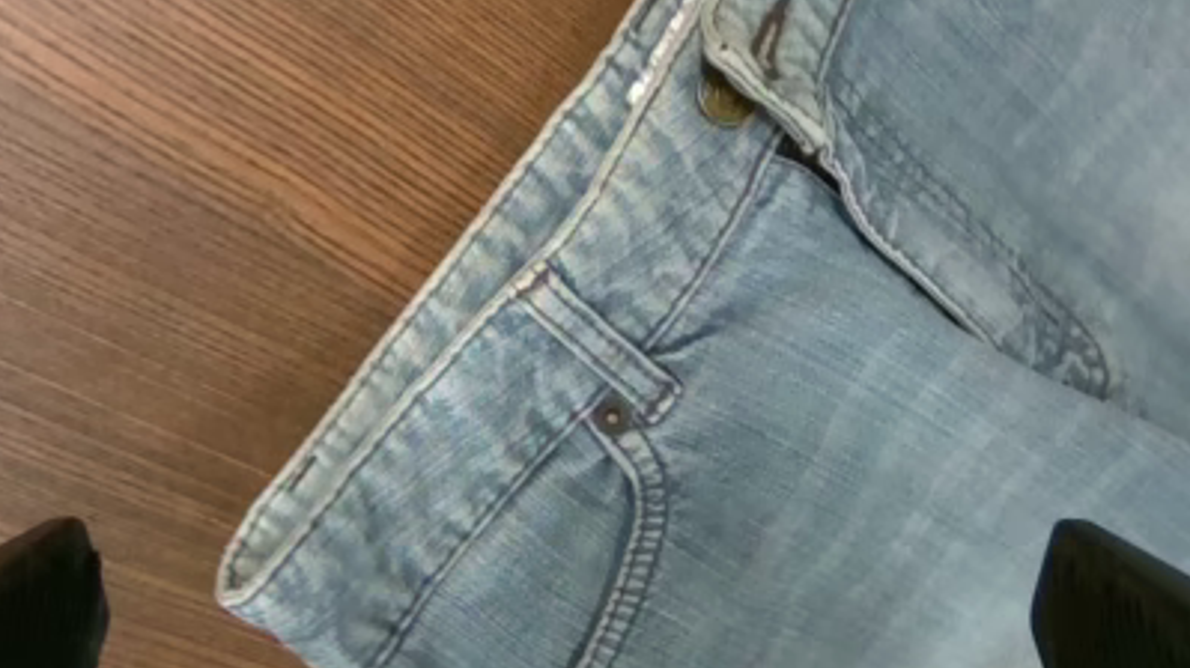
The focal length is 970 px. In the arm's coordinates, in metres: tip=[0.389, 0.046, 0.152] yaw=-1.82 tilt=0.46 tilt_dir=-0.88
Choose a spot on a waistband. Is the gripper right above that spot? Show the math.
Waistband: at (565, 278)
Where the gripper would land: (398, 297)
Offset right in the picture ~ 0.039 m
Offset up in the picture ~ 0.007 m
Picture right, in the arm's axes = (cos(yaw), sin(yaw)) = (cos(-1.82), sin(-1.82)) = (-0.247, -0.969)
Picture up, in the arm's axes = (-sin(yaw), cos(yaw)) = (0.969, -0.247)
Move = offset right * picture right + offset up * picture up = 0.039 * (-0.247, -0.969) + 0.007 * (0.969, -0.247) = (-0.003, -0.040) m
Goal = tip + move = (0.389, 0.046) + (-0.003, -0.040) = (0.386, 0.006) m
Length of the move = sqrt((-0.003)**2 + (-0.040)**2) = 0.040 m
Lined up (within 0.02 m)? 0.040 >= 0.02, so no
